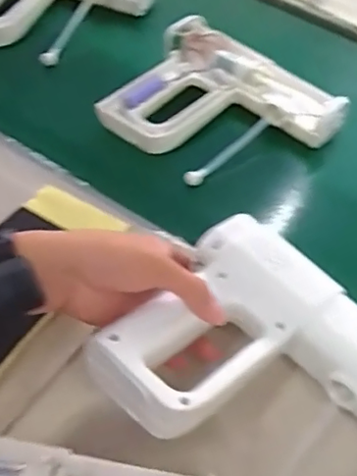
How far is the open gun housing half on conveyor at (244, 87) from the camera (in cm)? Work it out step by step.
Edge pixels: (165, 31), (339, 130)
Actual size ≈ 21.5 cm
Apparent size = √((339 - 165)² + (130 - 31)²) = 200 px
Focal length ≈ 590 px
Depth = focal length × actual size / apparent size = 590 × 21.5 / 200 = 63.4 cm
